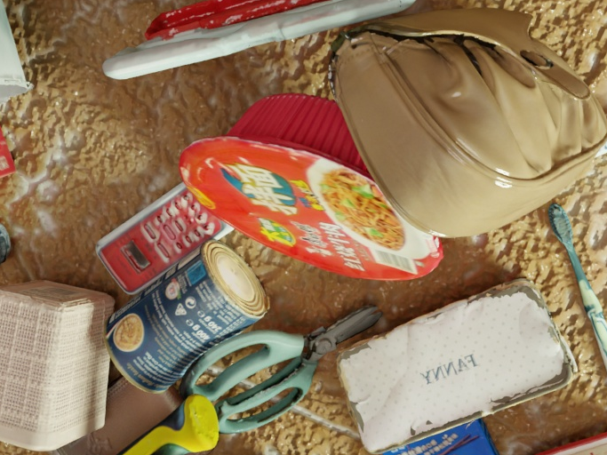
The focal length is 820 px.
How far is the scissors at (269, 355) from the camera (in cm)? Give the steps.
Edge pixels: (216, 413), (376, 306)
Physical span across the view ~ 15.2 cm
Span in pixels = sqrt((376 - 216)**2 + (413 - 306)**2) = 192 px
Distance from the camera = focal length * physical span / span in pixels = 820 * 15.2 / 192 = 64.9 cm
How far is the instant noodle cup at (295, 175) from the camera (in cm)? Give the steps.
Edge pixels: (265, 97), (405, 280)
Physical span across the view ~ 16.3 cm
Span in pixels = sqrt((405 - 265)**2 + (280 - 97)**2) = 230 px
Distance from the camera = focal length * physical span / span in pixels = 820 * 16.3 / 230 = 58.1 cm
